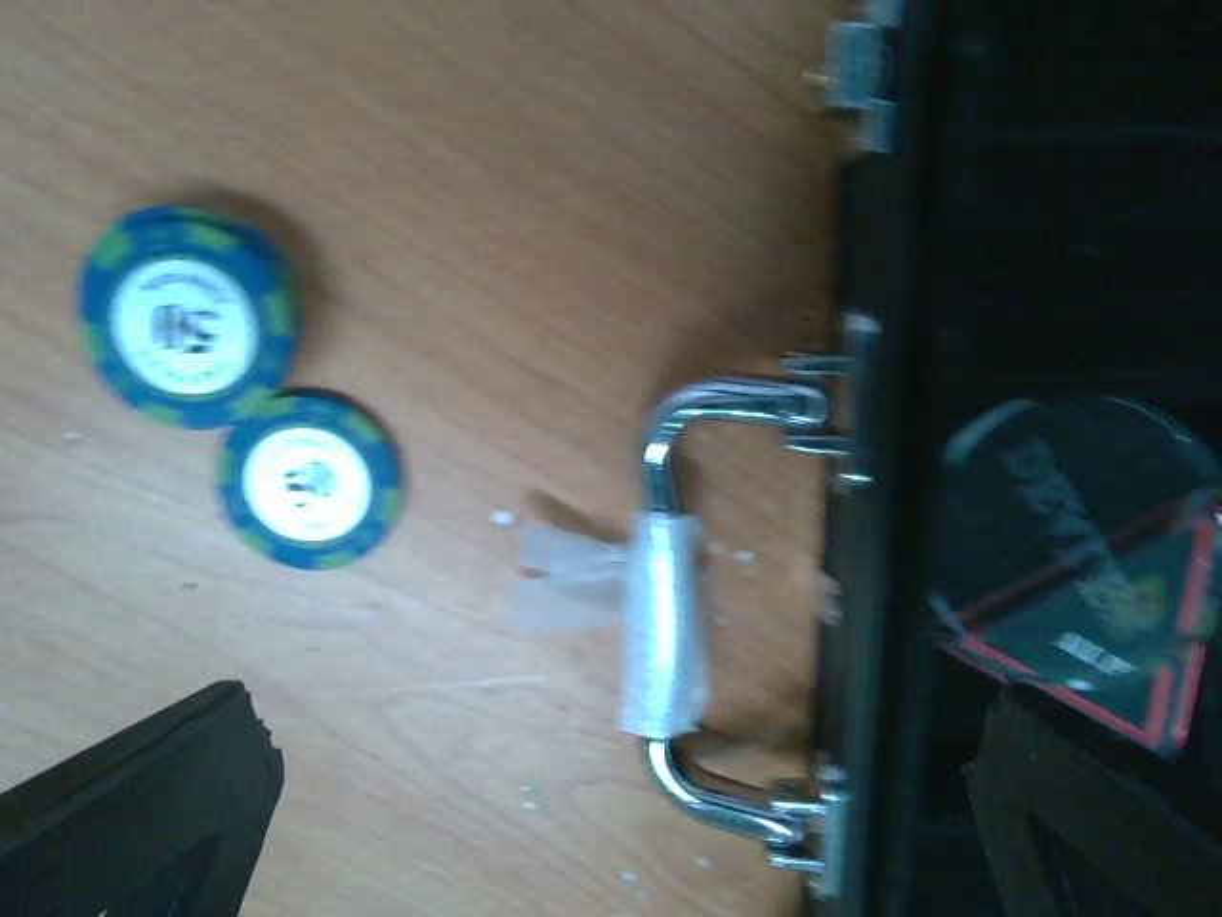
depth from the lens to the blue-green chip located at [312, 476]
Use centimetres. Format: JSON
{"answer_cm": 16.3}
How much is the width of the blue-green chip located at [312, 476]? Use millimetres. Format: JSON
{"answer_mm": 40}
